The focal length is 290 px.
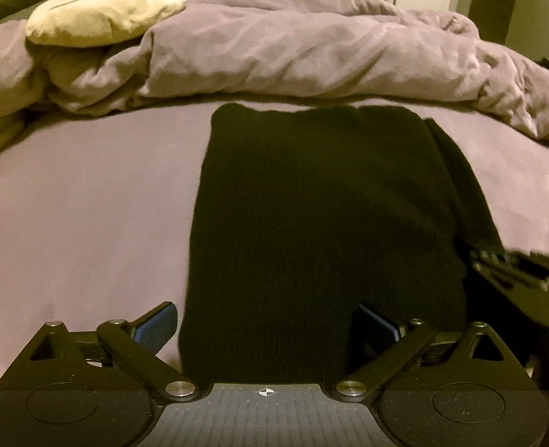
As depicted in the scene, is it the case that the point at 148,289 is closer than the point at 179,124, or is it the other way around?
the point at 148,289

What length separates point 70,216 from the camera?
265 millimetres

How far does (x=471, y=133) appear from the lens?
0.408 m

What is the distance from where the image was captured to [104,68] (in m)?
0.364

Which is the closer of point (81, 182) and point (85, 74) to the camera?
point (81, 182)

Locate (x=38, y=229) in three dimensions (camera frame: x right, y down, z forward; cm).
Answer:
(-26.9, 0.3, 25.0)

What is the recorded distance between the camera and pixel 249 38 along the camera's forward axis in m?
0.389

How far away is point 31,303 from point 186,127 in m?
0.295

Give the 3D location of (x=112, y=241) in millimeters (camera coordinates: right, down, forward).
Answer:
(-155, 16, 245)

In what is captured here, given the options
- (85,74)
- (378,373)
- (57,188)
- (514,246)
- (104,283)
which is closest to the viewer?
(378,373)

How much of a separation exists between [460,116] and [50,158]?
2.348 feet

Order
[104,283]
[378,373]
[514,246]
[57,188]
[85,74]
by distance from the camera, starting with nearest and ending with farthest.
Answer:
[378,373] → [104,283] → [514,246] → [57,188] → [85,74]

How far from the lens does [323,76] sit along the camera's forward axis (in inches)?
16.16

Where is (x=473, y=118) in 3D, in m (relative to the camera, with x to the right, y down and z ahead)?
(0.397, -0.212, 0.449)

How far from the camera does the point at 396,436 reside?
1.67 inches

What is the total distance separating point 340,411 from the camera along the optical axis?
52 millimetres

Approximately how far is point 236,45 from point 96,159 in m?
0.267

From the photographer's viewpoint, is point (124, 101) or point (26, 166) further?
point (124, 101)

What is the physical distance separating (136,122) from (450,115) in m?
0.545

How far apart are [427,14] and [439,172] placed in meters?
0.844

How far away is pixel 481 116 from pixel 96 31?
0.726 m

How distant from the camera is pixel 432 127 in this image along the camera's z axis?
273mm

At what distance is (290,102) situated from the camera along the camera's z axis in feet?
1.425
